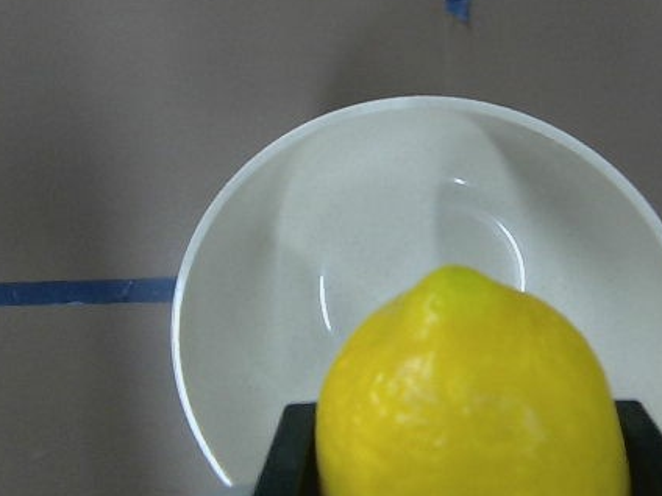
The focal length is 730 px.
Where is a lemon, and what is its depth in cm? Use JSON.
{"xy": [469, 434], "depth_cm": 12.0}
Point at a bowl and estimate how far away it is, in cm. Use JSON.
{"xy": [389, 191], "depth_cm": 26.3}
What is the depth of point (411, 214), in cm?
26.6
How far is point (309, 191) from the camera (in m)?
0.247
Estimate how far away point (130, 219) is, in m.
0.284
